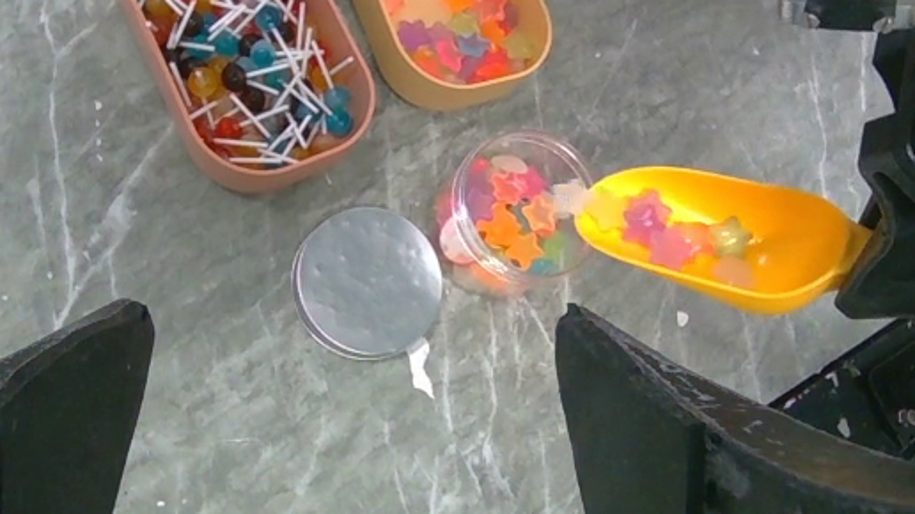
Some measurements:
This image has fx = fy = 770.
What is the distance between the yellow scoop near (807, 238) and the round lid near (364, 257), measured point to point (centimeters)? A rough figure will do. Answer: Estimated: 22 centimetres.
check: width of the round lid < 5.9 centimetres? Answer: No.
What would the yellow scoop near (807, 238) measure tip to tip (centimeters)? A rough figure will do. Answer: 11 centimetres end to end.
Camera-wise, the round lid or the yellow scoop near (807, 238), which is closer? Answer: Pretty sure it's the yellow scoop.
